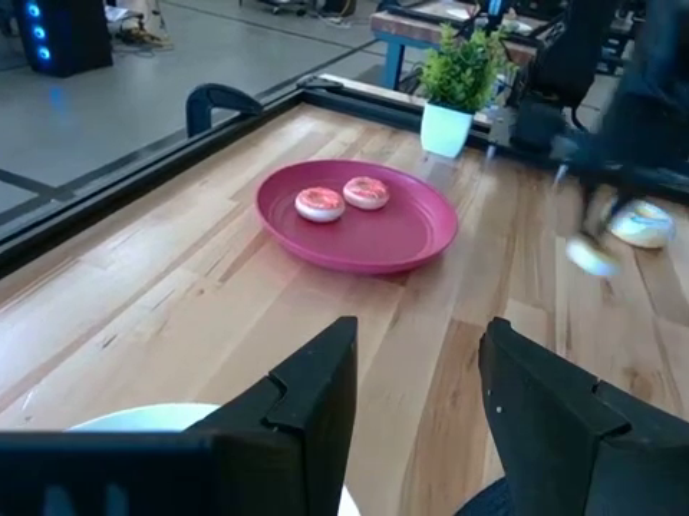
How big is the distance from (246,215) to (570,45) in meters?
0.464

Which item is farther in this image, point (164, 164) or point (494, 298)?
point (164, 164)

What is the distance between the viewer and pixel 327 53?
16.207 ft

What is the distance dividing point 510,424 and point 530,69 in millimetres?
651

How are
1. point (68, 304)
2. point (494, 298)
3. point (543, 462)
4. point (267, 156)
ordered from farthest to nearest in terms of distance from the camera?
point (267, 156)
point (494, 298)
point (68, 304)
point (543, 462)

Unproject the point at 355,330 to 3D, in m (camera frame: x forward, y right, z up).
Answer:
(0.099, 0.002, -0.015)

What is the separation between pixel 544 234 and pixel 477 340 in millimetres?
218

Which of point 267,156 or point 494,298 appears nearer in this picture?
point 494,298

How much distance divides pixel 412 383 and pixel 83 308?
24.0cm

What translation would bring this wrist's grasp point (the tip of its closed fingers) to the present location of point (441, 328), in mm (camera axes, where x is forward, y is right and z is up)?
(259, 58, -37)

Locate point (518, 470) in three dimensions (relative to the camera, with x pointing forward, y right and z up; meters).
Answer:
(0.081, 0.031, -0.039)

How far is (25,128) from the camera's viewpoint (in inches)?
105.36

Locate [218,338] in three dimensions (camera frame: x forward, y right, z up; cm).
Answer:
(33.5, -8.8, -5.7)

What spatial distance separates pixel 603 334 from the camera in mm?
380

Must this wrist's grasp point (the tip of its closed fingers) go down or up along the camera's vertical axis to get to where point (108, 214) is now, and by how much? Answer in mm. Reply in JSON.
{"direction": "up", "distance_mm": 61}

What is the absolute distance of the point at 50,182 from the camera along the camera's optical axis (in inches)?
88.53

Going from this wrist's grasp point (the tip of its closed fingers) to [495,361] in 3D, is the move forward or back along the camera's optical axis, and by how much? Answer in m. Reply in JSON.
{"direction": "back", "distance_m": 0.018}

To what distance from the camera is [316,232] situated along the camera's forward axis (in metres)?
0.454

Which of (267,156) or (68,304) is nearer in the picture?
(68,304)

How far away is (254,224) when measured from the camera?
18.22 inches

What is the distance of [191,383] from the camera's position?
30.2 cm

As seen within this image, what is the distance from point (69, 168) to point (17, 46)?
213.0cm

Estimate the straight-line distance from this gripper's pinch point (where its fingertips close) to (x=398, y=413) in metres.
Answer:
0.205

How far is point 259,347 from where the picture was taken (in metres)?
0.332

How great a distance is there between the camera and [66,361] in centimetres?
30.6

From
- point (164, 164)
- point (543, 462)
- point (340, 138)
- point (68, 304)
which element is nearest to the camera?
point (543, 462)
